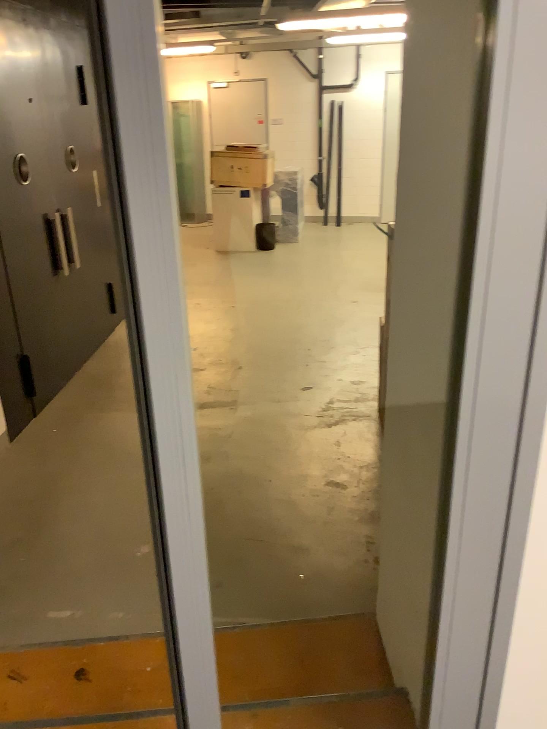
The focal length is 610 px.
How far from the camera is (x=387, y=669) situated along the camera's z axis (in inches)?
76.3

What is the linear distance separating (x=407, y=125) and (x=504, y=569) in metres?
0.95

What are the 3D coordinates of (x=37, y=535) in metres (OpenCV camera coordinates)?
(-1.12, 0.85, 2.88)

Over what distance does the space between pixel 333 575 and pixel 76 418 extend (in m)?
2.15

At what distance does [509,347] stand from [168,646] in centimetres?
76

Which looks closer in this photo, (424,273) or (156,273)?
(156,273)

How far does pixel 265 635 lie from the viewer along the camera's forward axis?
6.91 feet

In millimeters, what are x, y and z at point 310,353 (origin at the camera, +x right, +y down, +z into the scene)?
(205, -18, 3258)

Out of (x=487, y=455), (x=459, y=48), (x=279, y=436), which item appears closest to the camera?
(x=487, y=455)

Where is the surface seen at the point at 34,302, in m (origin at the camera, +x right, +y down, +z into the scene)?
(-1.56, -0.36, 3.96)

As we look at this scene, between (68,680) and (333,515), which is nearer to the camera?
(68,680)

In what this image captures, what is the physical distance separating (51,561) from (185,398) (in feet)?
7.22

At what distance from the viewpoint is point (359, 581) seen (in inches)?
101

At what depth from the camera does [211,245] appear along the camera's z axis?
1.81 m

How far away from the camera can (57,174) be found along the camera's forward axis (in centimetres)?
436

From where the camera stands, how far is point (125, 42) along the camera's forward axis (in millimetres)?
691

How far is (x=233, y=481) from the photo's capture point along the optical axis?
3293mm

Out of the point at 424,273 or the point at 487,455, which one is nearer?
the point at 487,455

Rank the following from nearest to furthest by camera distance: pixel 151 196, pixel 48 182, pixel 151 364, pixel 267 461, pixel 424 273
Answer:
pixel 151 196
pixel 151 364
pixel 424 273
pixel 267 461
pixel 48 182

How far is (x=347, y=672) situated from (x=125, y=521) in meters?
1.42

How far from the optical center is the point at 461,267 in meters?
0.87

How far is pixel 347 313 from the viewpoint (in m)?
3.16

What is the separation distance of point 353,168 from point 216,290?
53.0 inches
